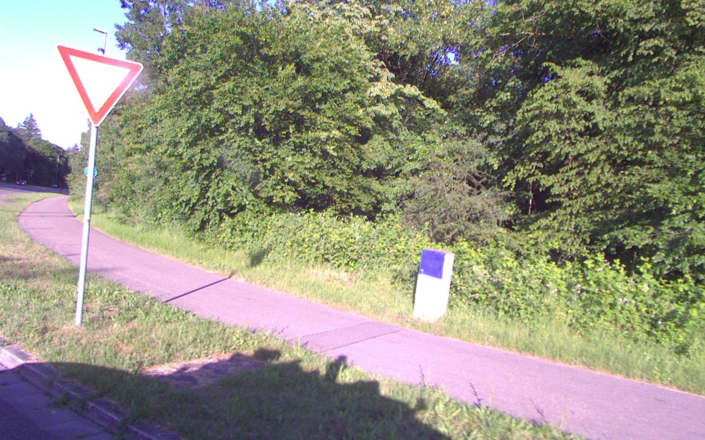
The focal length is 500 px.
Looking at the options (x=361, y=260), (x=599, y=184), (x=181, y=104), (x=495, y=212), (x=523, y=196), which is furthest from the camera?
(x=523, y=196)

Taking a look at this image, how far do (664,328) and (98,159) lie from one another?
32.6 metres

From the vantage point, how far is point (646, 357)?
6449 millimetres

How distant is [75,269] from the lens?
887 centimetres

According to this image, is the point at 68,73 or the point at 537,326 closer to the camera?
the point at 68,73

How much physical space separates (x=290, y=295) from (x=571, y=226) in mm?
7780

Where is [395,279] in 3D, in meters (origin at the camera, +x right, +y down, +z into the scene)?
(0.82, 1.12, 9.69)

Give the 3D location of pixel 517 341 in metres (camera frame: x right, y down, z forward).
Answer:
(2.27, 1.61, 6.87)

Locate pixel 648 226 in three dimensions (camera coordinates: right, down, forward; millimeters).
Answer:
(5533, 112, 9369)

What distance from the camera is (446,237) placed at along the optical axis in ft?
43.5

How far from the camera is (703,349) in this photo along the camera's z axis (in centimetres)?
661

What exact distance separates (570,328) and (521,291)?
0.92 m

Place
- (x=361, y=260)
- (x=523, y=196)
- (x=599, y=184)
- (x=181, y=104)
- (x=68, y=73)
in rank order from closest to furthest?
(x=68, y=73), (x=361, y=260), (x=599, y=184), (x=181, y=104), (x=523, y=196)

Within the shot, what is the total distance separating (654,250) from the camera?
988 cm

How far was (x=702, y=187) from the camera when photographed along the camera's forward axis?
9.41 metres

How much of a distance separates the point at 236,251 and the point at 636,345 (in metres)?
9.69

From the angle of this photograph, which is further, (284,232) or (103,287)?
(284,232)

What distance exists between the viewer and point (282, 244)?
12.4 m

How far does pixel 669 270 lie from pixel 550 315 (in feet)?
9.63

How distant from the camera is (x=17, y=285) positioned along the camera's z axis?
276 inches

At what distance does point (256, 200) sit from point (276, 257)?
350cm

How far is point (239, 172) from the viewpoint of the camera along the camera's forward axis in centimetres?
1387
